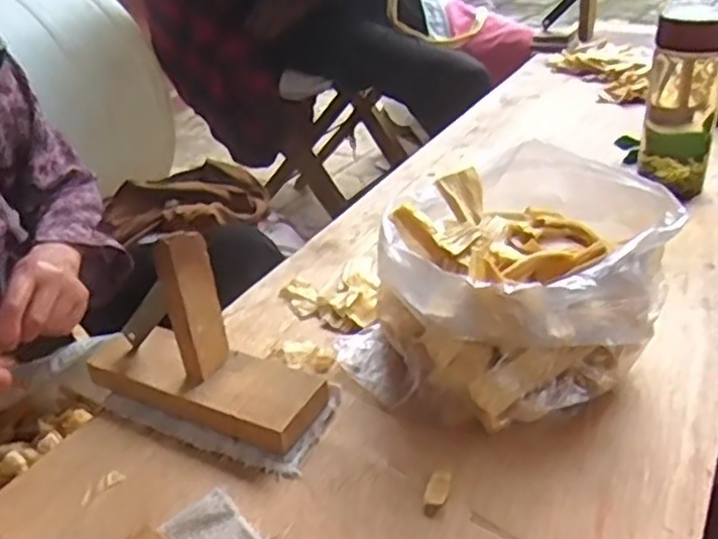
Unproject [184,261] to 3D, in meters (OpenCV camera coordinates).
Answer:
(-0.110, -0.005, 0.460)

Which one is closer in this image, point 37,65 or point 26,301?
point 26,301

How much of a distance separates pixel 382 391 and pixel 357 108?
4.577ft

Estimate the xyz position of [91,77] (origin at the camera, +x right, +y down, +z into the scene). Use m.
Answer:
(-0.560, -0.402, 1.526)

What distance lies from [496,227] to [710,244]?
10.69 inches

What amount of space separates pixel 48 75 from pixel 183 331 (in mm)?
1223

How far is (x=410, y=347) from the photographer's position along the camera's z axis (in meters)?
0.504

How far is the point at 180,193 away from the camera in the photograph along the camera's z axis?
1.168m

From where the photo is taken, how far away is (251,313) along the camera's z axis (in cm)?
63.2

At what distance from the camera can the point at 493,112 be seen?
104.5 centimetres

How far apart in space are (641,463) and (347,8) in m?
1.095

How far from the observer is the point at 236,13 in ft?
4.757

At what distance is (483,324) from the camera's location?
1.524 feet

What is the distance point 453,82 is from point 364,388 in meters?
0.906

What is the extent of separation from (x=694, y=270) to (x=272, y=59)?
1062 mm

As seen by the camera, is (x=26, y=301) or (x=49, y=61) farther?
(x=49, y=61)

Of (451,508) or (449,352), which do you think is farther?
(449,352)

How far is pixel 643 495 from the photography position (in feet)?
1.411

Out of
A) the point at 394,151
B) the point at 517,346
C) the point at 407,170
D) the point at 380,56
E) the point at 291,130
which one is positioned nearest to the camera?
the point at 517,346

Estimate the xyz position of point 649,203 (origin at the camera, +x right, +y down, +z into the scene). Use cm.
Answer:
(20.8, -4.7, 52.2)

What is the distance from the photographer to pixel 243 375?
507 mm

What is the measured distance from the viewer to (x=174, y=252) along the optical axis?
17.67 inches

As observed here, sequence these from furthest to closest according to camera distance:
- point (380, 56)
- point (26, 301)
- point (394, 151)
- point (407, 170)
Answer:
point (394, 151) → point (380, 56) → point (407, 170) → point (26, 301)
